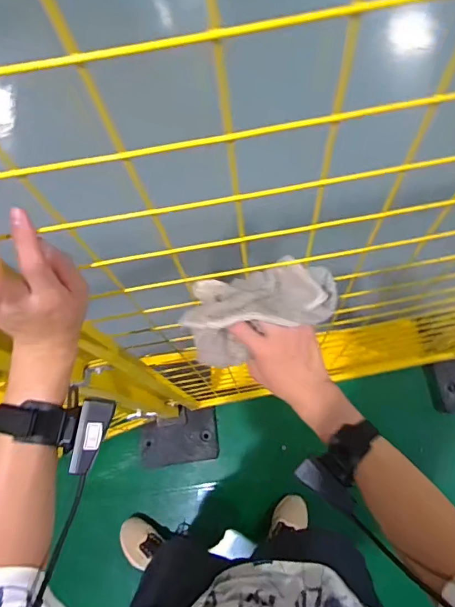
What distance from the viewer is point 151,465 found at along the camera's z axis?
1.38 m

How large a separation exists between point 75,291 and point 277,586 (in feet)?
1.61

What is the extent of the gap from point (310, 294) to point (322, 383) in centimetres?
11.2

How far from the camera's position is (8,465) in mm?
385

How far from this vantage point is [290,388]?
0.49 m

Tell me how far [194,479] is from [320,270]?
110.5 centimetres

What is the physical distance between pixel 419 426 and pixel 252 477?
1.920 ft

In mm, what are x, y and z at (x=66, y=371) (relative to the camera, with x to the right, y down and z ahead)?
(-148, 62, 416)

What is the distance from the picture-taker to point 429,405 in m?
1.42

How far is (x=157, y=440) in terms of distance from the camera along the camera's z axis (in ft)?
4.53

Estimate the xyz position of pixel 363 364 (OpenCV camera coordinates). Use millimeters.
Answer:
(419, 185, 1338)

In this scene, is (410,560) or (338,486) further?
(338,486)

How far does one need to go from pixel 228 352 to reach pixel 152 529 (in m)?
1.08

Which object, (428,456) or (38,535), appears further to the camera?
(428,456)

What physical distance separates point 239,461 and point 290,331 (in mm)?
1030

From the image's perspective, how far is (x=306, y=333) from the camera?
0.50 meters

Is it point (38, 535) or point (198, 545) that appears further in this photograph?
point (198, 545)

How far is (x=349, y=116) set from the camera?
26.1 cm

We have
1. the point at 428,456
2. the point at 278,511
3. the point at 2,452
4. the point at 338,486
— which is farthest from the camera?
the point at 428,456

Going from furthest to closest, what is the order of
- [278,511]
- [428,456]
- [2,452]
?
[428,456] > [278,511] > [2,452]

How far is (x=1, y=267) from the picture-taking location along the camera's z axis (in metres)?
0.36

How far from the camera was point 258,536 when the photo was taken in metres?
1.33

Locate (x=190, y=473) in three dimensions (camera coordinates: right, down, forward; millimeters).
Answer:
(-113, 533, 1406)
